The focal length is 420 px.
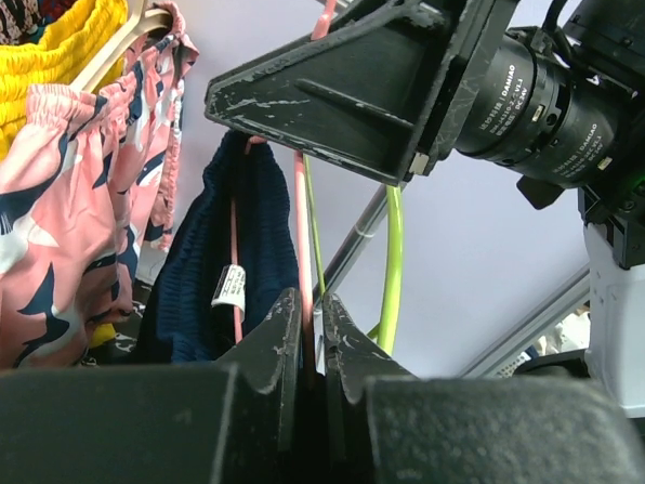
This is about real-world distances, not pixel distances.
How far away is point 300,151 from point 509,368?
0.942m

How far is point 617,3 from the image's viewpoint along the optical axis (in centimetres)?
18.3

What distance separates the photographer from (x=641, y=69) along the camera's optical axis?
18.8cm

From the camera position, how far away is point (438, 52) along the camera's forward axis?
0.531ft

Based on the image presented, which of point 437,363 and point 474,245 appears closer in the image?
point 474,245

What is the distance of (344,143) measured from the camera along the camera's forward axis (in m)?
0.170

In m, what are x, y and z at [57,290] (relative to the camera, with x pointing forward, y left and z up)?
(0.287, 0.182, -0.034)

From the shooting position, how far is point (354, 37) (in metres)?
0.157

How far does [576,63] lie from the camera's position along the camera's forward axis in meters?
0.201

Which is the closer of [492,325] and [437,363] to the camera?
[492,325]

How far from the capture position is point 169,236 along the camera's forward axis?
0.734 m

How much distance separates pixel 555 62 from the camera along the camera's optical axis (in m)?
0.199

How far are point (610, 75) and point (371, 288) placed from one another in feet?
1.849

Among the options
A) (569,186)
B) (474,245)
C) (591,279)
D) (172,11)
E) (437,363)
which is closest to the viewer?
(569,186)

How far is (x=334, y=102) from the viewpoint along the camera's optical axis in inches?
6.49

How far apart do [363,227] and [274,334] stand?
0.311 m

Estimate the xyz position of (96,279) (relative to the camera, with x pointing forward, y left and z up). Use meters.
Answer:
(0.355, 0.191, -0.032)

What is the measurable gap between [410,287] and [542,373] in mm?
326

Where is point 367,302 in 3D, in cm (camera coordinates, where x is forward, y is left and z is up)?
(75.5, -8.0, -10.9)

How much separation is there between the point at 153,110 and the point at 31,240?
20.8 centimetres

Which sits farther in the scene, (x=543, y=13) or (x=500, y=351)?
(x=500, y=351)

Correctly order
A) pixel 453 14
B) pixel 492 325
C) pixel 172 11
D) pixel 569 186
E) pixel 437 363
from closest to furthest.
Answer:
pixel 453 14 < pixel 569 186 < pixel 172 11 < pixel 492 325 < pixel 437 363

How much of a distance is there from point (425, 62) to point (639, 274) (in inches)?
7.70
